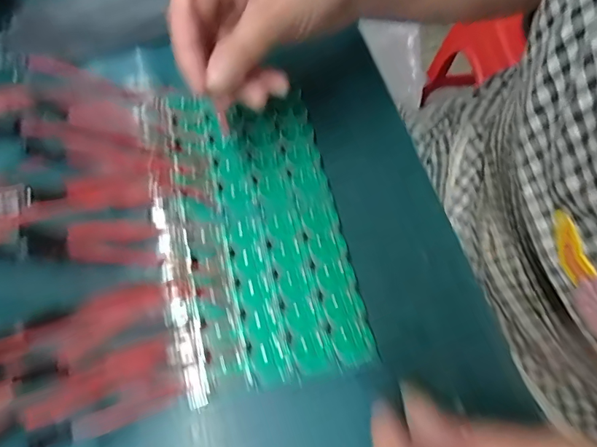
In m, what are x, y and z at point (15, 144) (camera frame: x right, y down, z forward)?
(-0.143, -0.040, 0.222)

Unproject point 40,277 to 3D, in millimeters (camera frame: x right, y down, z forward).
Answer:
(-117, 25, 198)

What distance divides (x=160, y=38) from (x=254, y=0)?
12.9 cm

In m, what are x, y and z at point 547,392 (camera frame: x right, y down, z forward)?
(0.172, 0.116, 0.288)

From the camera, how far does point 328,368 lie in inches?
8.84

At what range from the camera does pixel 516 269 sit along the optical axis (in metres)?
0.290

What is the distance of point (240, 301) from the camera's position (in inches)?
9.43

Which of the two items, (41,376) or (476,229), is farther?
(476,229)

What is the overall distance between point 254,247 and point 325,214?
0.047 metres

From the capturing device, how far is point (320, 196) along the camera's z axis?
265 mm

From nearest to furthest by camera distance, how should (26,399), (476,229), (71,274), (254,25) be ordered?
(26,399) → (71,274) → (254,25) → (476,229)

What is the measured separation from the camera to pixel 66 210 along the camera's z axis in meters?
0.222

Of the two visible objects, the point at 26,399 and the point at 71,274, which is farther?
the point at 71,274

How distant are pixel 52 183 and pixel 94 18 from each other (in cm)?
17.5

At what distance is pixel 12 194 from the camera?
220 millimetres

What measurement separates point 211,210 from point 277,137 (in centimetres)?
6.7

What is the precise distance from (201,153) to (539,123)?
7.78 inches

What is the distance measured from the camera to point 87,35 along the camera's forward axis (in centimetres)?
32.4

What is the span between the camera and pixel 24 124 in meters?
0.228

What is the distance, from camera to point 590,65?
0.173 meters

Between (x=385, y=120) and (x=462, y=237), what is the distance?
0.108 meters

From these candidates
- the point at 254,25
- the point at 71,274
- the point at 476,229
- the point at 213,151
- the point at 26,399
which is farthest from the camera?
the point at 476,229

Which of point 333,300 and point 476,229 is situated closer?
point 333,300
